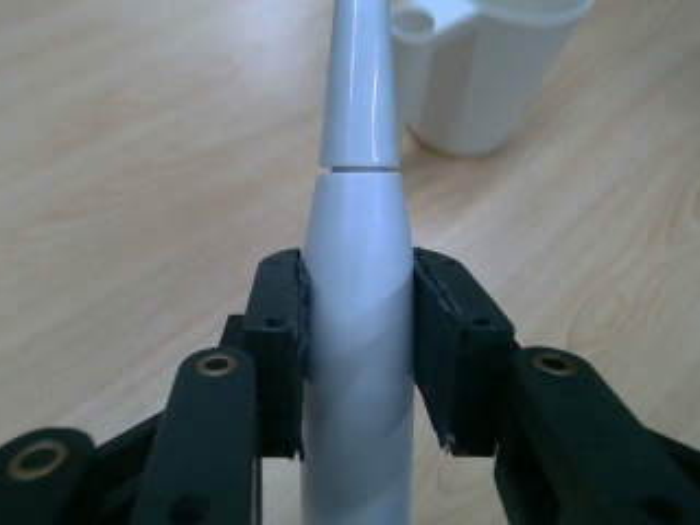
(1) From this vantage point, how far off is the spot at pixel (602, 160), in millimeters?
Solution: Roughly 311mm from the viewpoint.
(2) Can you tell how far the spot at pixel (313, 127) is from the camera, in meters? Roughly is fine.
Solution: 0.30m.
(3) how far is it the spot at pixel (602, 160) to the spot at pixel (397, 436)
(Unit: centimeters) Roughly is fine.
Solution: Straight line: 28cm.
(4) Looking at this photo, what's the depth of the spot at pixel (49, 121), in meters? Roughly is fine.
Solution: I'd estimate 0.28m.
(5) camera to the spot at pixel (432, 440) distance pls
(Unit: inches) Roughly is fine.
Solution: 9in or so.
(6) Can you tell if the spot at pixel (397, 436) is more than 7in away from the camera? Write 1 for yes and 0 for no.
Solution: 0
